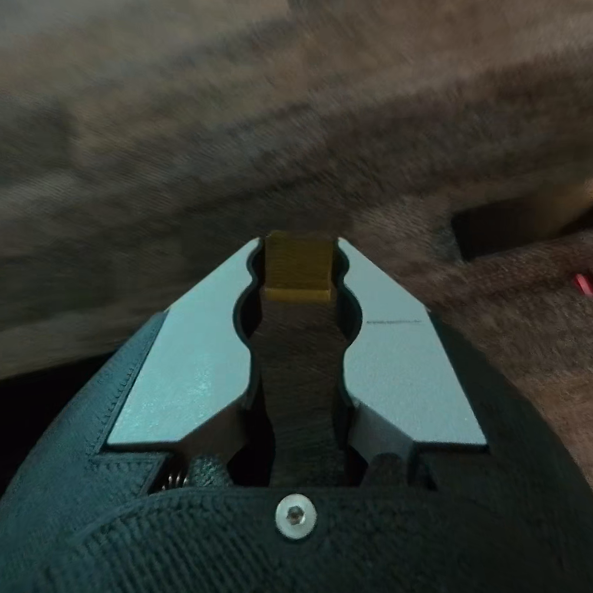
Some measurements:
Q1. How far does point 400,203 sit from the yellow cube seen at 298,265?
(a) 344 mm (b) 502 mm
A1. b

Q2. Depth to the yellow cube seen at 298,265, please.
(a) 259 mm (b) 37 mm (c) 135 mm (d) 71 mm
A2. c

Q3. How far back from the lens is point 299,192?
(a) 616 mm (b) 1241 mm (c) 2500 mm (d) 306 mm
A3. a

